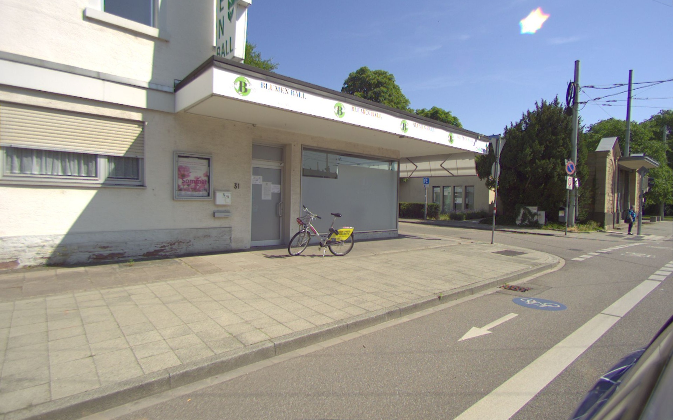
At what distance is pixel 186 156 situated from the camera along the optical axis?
25.2 ft

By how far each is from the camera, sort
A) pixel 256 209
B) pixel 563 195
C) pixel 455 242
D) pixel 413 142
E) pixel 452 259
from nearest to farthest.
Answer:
pixel 452 259 → pixel 256 209 → pixel 413 142 → pixel 455 242 → pixel 563 195

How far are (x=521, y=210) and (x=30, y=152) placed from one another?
20705mm

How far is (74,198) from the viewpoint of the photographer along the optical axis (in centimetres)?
643

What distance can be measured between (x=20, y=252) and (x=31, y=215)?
2.03ft

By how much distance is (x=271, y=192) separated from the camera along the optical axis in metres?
9.24

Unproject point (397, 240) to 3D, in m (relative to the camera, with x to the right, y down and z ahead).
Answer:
(2.13, 1.08, 11.32)

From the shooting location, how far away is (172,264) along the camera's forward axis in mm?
6715

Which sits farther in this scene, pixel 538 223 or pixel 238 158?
pixel 538 223

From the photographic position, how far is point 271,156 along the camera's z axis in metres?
9.21

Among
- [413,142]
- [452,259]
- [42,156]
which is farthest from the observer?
[413,142]

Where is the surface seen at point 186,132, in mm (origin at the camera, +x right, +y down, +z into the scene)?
(-3239, -1583, 7731)

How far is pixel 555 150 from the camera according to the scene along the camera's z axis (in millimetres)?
18361

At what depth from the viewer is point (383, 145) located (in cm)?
1167

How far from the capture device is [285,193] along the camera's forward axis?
9.45 metres

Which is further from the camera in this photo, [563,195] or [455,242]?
[563,195]

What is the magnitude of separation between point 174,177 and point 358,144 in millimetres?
5720

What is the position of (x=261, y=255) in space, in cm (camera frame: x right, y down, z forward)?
(-161, 109, 796)

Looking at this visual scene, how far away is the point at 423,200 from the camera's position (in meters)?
29.8

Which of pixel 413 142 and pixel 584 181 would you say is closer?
pixel 413 142

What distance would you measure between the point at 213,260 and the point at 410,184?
2566cm

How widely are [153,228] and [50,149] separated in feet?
7.24

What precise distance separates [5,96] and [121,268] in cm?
333
